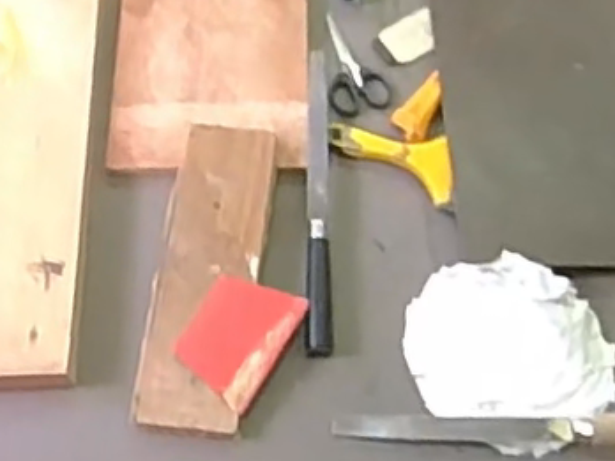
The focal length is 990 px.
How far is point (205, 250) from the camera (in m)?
0.921
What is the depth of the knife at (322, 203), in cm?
97.6
